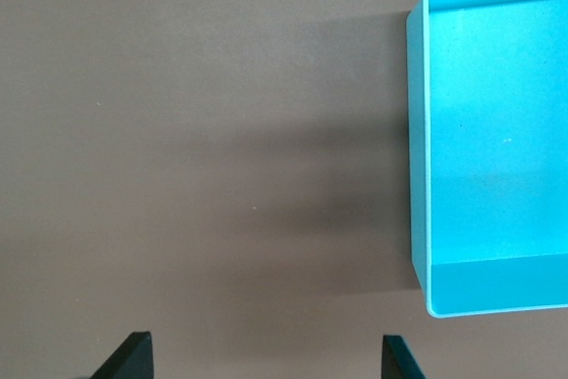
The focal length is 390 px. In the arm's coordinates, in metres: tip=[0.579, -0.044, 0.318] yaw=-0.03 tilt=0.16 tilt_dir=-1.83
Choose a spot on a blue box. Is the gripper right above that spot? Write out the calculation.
Blue box: pixel (512, 89)
Where the gripper would land: (294, 181)
Gap right in the picture ≈ 0.245 m
Gap up in the picture ≈ 0.103 m
Picture right, in the arm's axes = (cos(yaw), sin(yaw)) = (cos(-0.03), sin(-0.03)) = (1.000, -0.030)
Picture up, in the arm's axes = (-sin(yaw), cos(yaw)) = (0.030, 1.000)
Move = gap right * picture right + gap up * picture up = 0.245 * (1.000, -0.030) + 0.103 * (0.030, 1.000) = (0.248, 0.096) m
New position = tip + move = (0.579, -0.044) + (0.248, 0.096) = (0.827, 0.052) m
Distance to move = sqrt(0.248^2 + 0.096^2) = 0.266 m
Lined up (within 0.02 m)? 0.266 >= 0.02, so no
